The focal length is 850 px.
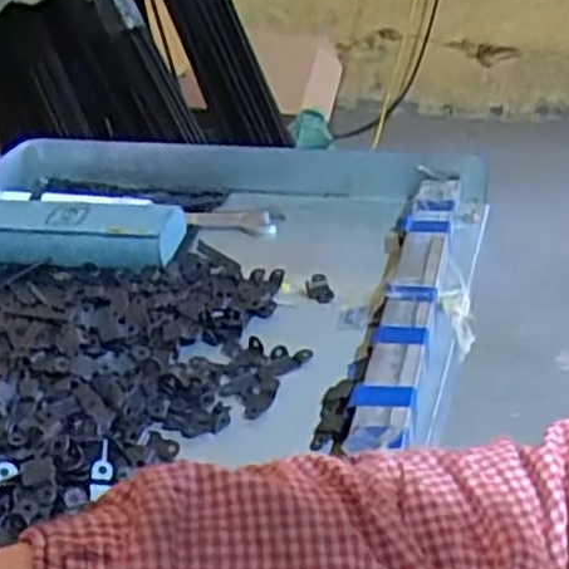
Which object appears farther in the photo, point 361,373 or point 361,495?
point 361,373

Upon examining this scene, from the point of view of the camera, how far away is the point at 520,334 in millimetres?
1766

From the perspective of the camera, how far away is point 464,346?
53.0 centimetres

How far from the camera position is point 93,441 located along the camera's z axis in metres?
0.44

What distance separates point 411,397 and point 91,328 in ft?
0.71

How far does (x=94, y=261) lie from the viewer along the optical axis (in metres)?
0.63

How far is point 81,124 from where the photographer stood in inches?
64.80

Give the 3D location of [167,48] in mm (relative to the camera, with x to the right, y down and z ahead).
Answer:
(-239, -482, 1858)

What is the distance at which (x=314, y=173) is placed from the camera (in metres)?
0.70

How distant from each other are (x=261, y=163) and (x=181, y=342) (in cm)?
22.4

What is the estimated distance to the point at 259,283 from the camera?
0.60m

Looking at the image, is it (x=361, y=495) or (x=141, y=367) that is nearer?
(x=361, y=495)

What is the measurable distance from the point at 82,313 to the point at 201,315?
0.08 m

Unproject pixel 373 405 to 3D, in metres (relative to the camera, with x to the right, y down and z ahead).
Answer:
(0.047, 0.064, 0.441)

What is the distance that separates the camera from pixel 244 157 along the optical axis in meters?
0.71

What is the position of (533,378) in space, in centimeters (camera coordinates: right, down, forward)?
(50.2, 19.2, 167.8)

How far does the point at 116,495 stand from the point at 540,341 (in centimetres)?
158.0

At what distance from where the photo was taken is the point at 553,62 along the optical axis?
2.78 m

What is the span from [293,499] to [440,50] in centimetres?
260.3

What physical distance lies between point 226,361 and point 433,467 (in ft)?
0.71
